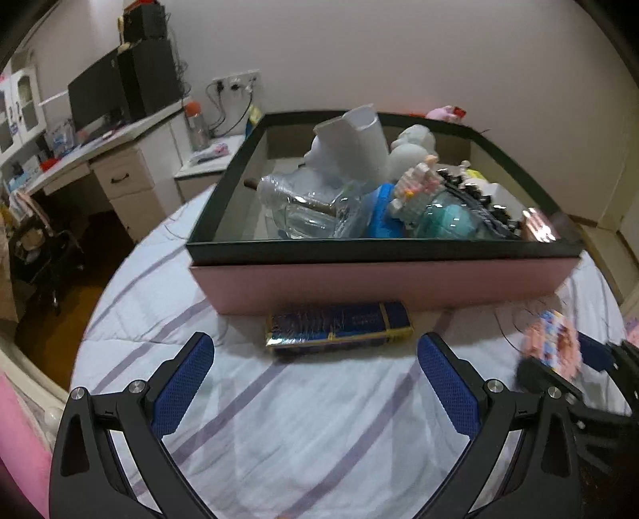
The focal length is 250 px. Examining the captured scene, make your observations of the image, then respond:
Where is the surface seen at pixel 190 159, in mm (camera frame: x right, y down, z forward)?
(-582, -485, 983)

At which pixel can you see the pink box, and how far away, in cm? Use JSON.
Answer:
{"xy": [383, 284], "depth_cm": 11.7}

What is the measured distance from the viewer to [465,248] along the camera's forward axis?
0.330 feet

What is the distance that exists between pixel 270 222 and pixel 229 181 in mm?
51

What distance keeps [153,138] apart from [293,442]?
1.048 metres

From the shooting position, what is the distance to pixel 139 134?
63.1 centimetres

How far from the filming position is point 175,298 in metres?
0.151

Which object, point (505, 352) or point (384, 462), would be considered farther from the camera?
point (505, 352)

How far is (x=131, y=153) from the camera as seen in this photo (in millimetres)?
645

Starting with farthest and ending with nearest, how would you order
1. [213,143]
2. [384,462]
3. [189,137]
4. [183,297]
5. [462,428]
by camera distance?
[213,143] > [189,137] > [183,297] > [384,462] > [462,428]

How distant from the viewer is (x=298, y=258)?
10.7 cm

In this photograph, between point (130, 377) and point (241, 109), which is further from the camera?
point (241, 109)

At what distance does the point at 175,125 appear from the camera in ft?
2.793

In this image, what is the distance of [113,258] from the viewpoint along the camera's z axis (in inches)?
47.69

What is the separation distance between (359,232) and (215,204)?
0.089m

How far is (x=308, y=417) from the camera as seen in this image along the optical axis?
0.103 meters

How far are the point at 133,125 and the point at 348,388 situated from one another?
3.682 feet

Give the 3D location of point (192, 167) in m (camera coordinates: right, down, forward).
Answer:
(-0.531, -0.419, 0.929)
